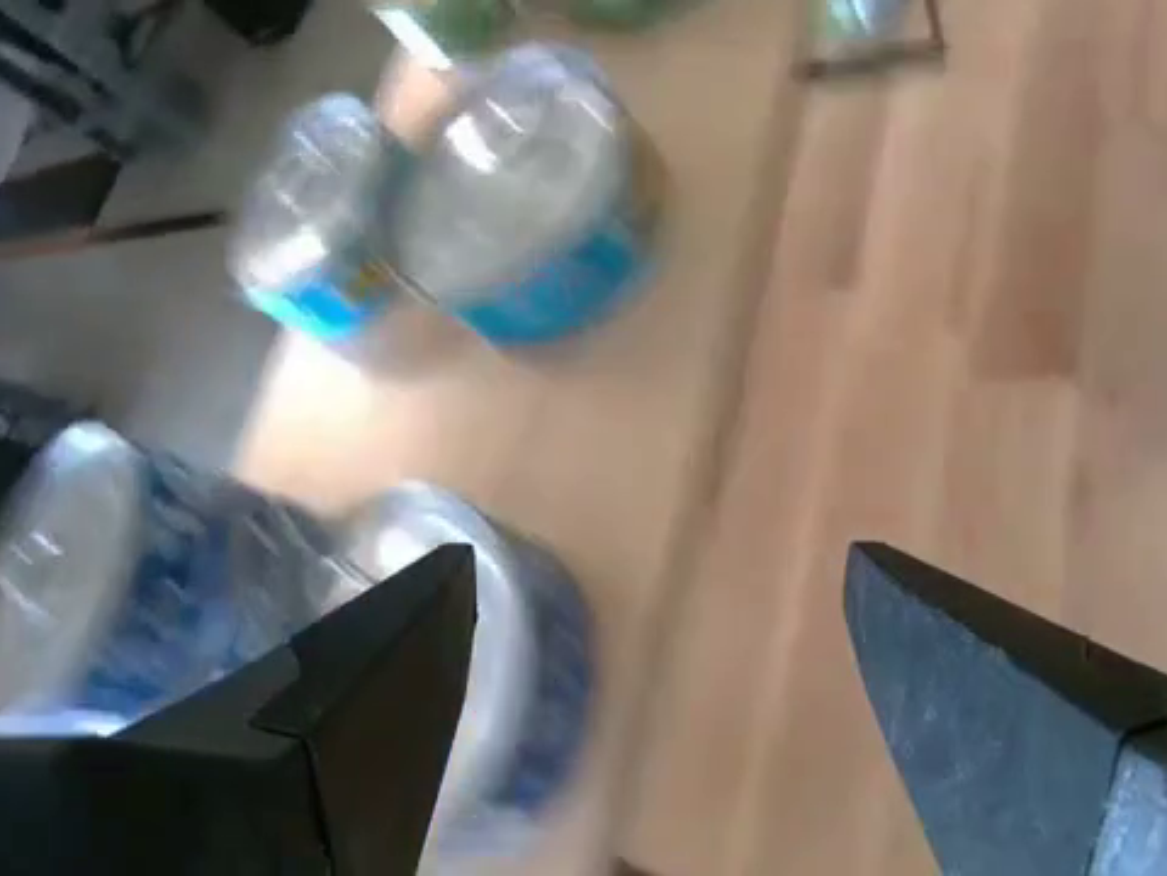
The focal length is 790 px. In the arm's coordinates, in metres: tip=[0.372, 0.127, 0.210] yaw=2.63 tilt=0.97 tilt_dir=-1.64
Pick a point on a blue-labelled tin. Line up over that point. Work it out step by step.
Blue-labelled tin: pixel (521, 215)
Going straight down, the gripper lands at: (965, 750)
Error right in the image ≈ -0.057 m
Error up in the image ≈ 0.124 m
Image right, in the arm's axes = (cos(yaw), sin(yaw)) = (cos(2.63), sin(2.63)) = (-0.872, 0.490)
Image up, in the arm's axes = (-sin(yaw), cos(yaw)) = (-0.490, -0.872)
Move = error right * image right + error up * image up = -0.057 * (-0.872, 0.490) + 0.124 * (-0.490, -0.872) = (-0.011, -0.136) m
Goal = tip + move = (0.372, 0.127) + (-0.011, -0.136) = (0.361, -0.009) m
Distance to move = sqrt((-0.011)^2 + (-0.136)^2) = 0.136 m
Already lined up (within 0.02 m)? 0.136 >= 0.02, so no
